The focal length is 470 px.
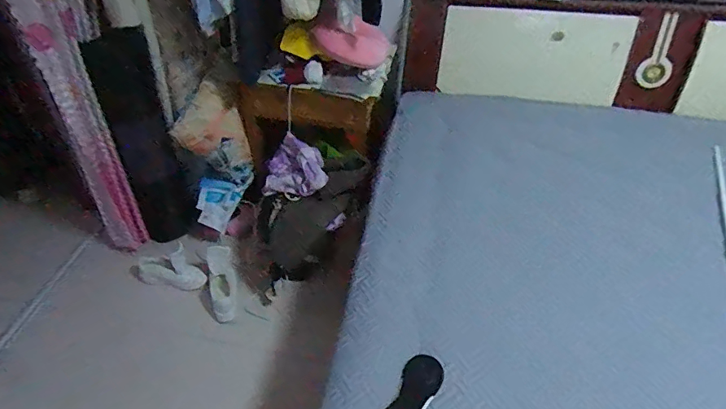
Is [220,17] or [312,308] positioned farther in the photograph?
[312,308]

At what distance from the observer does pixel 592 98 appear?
1.910m

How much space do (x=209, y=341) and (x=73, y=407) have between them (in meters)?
0.509

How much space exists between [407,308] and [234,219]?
105.3 cm

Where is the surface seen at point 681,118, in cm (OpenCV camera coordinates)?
(119.5, -32.5, 186.8)

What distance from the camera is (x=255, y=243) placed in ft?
5.993

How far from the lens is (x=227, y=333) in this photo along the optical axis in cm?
171.9

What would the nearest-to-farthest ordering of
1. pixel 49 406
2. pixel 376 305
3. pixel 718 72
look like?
1. pixel 376 305
2. pixel 49 406
3. pixel 718 72

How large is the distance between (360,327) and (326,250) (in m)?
0.749

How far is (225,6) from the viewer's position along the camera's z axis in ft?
5.033

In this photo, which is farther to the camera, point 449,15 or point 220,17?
point 449,15

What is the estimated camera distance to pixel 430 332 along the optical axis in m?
1.097

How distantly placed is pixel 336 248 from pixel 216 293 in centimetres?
50.3

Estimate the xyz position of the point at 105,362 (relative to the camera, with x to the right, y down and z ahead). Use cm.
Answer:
(-94.9, 57.9, 164.5)

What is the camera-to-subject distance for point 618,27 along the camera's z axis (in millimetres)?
1816

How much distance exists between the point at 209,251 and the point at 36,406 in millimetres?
781

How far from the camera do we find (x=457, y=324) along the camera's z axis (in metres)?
1.131

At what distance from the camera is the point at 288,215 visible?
1.812 m

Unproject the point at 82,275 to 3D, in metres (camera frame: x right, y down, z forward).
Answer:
(-1.112, 0.282, 1.762)

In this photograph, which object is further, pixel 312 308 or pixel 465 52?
pixel 465 52

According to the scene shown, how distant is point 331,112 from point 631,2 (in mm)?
1177

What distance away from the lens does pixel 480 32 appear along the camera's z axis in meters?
1.947

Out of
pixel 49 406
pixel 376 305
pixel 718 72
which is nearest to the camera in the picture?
pixel 376 305
